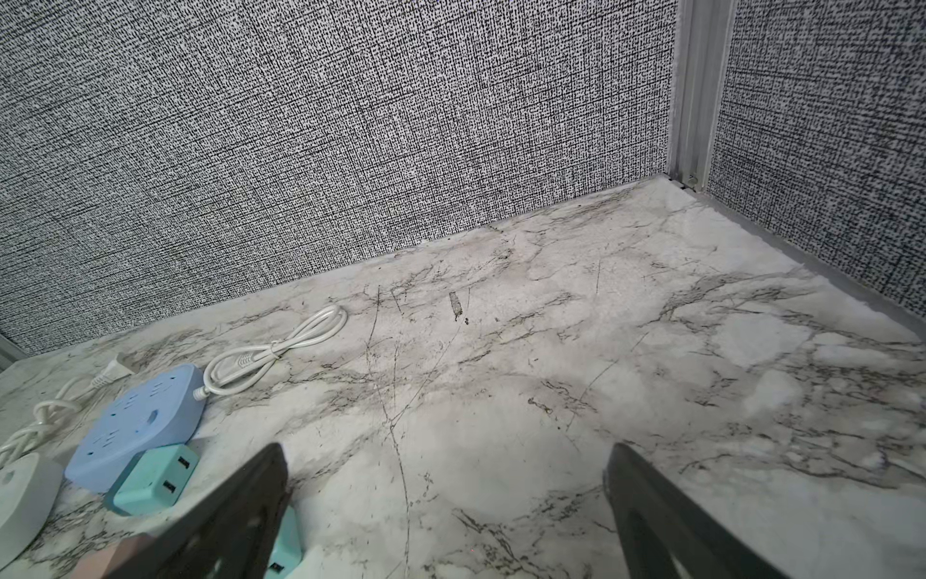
Prompt: Which way, right or left, is the wrong direction to pan the camera to centre the teal plug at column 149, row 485?
Response: right

Prompt: Taking the blue power strip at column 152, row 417 as zero, is the gripper's sideways error toward the camera's right or left?
Response: right

Prompt: If only the left half of the picture were blacked out, would the blue power strip be mostly blacked out too?
Response: yes

Prompt: Should the camera swing left or right to carry the teal plug away from the centre of the view?
Response: right

